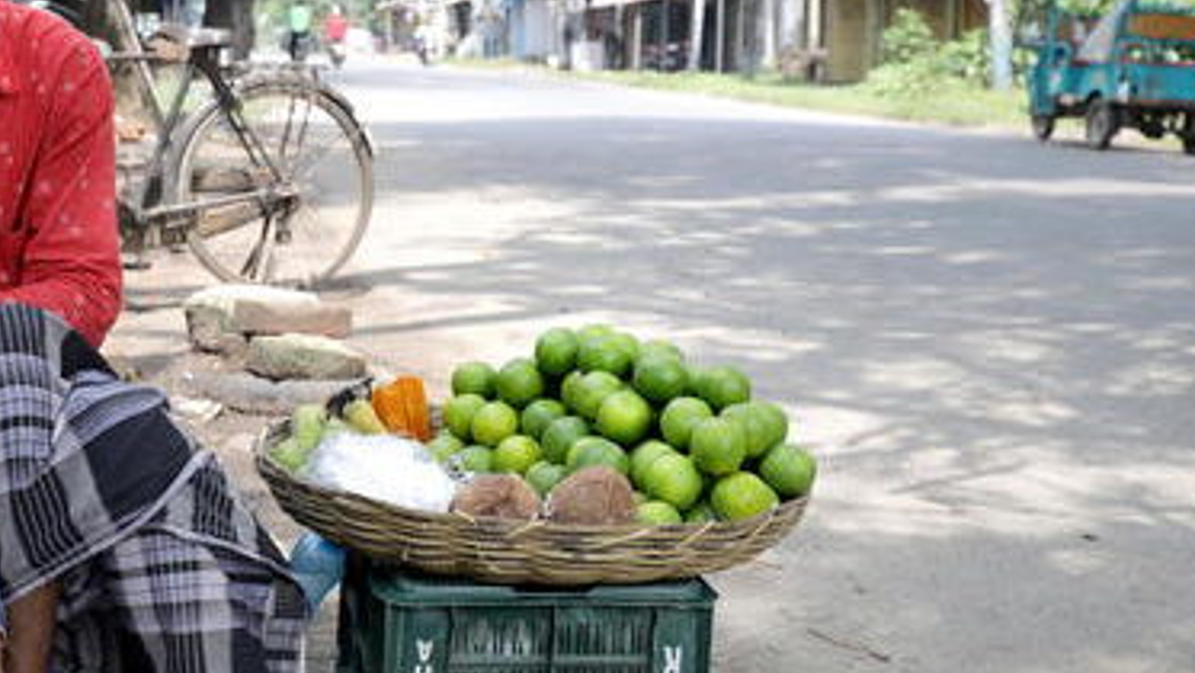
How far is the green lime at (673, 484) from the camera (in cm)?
302.3
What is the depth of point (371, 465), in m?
2.92
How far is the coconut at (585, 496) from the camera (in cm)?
281.4
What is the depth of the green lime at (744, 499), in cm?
299.2
